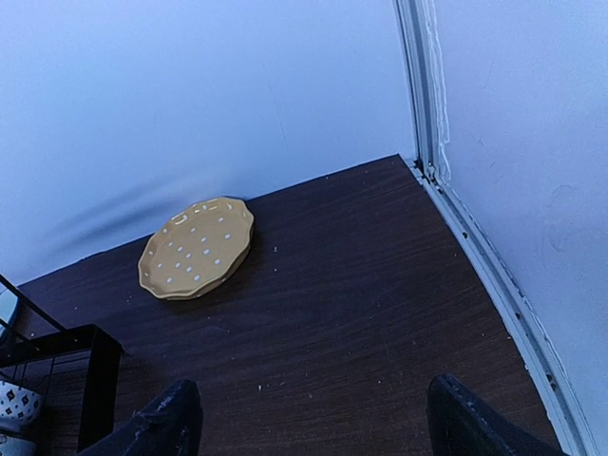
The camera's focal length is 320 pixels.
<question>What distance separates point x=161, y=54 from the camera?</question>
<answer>approx. 35.7 centimetres</answer>
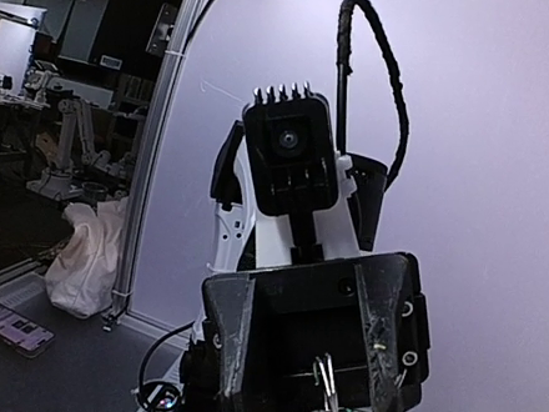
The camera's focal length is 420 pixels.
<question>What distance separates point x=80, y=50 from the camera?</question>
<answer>approx. 442.9 centimetres</answer>
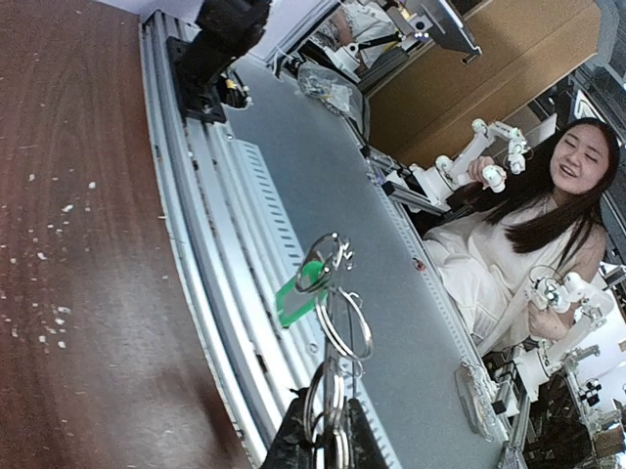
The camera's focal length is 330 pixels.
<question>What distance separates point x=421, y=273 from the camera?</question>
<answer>approx. 63.8 centimetres</answer>
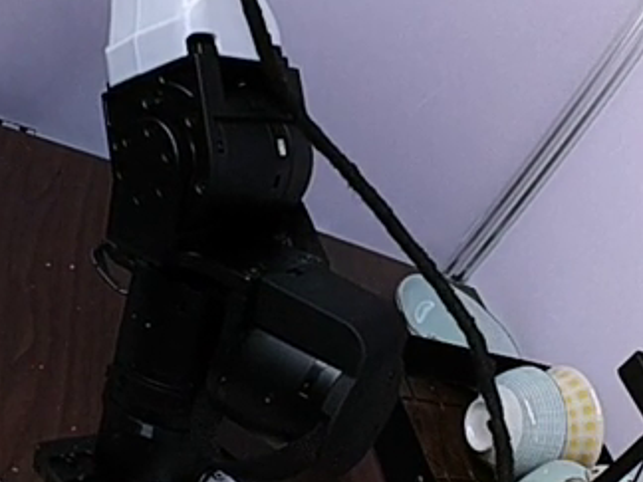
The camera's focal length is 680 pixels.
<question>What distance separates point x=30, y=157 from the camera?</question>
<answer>approx. 63.6 centimetres</answer>
